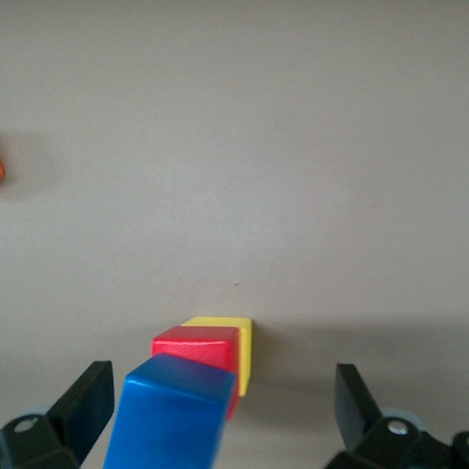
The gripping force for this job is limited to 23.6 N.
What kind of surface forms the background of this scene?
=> The background is a plain, smooth, pale grey surface.
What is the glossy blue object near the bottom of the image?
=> A blue block
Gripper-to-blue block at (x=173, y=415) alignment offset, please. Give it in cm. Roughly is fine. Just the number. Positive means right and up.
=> (-3, -3)
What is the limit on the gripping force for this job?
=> The gripping force is limited to 23.6 N.
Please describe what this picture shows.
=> The picture shows blue, red and yellow blocks close together between two black gripper fingers, above a plain pale surface, with a small part of an orange-red object at the left edge.
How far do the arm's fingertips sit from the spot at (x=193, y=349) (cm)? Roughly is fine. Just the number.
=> 7
